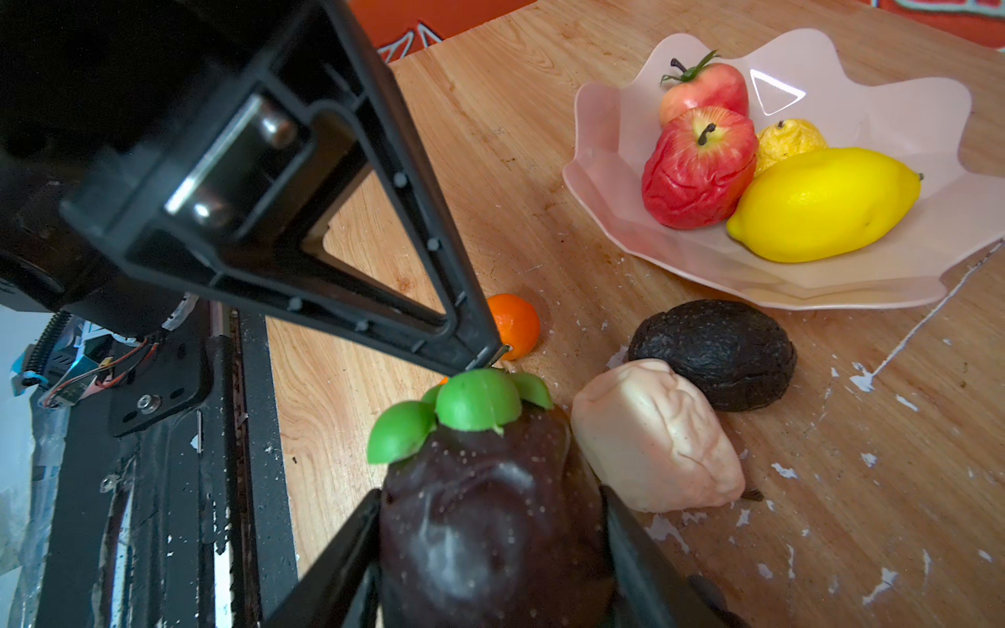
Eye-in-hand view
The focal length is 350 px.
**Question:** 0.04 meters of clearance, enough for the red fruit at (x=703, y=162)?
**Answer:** no

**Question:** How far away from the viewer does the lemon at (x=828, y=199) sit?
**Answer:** 0.201 meters

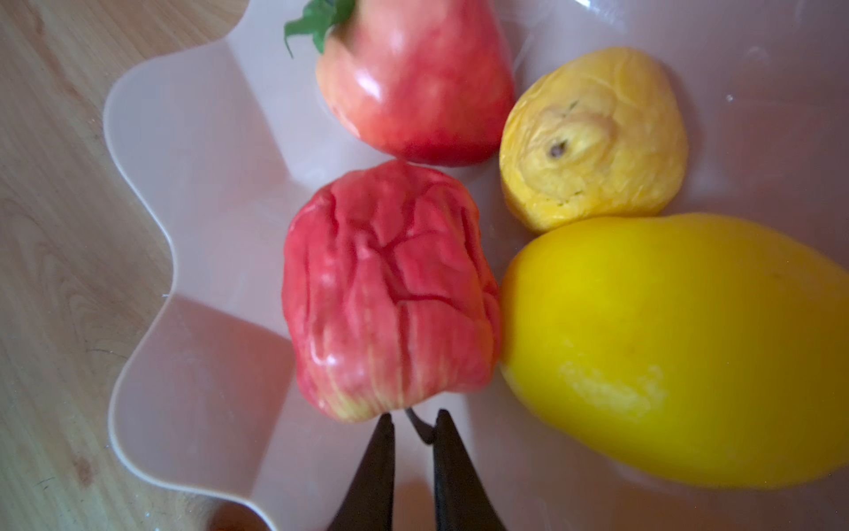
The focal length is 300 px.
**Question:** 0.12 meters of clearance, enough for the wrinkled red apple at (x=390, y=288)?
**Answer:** yes

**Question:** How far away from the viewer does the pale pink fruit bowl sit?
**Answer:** 0.119 meters

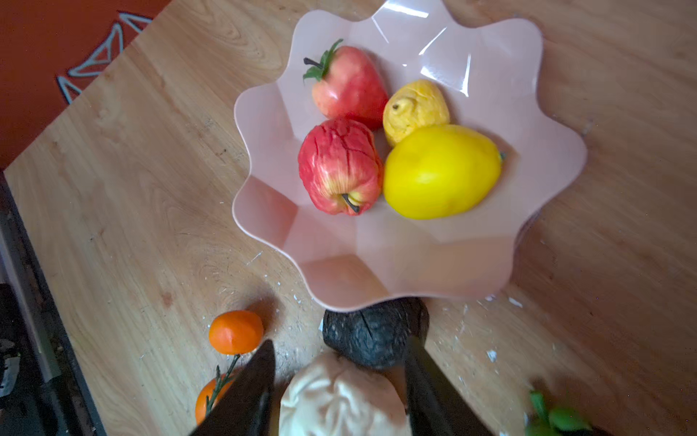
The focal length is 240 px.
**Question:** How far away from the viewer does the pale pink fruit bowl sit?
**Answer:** 0.199 meters

